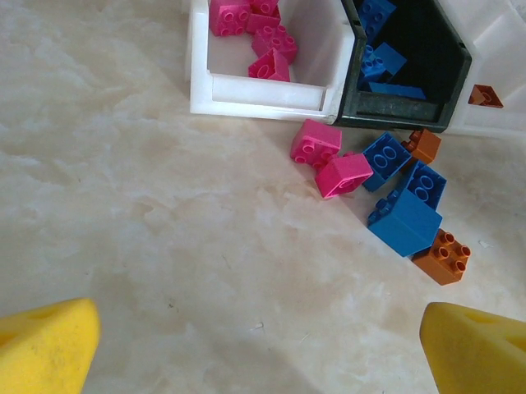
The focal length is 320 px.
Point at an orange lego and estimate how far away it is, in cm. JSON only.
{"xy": [422, 144], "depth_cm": 28.6}
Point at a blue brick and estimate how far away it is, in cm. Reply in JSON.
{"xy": [386, 155], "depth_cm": 28.0}
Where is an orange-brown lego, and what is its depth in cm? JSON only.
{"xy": [445, 262], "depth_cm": 24.9}
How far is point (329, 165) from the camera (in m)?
0.252
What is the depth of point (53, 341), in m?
0.075
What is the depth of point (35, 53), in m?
0.251
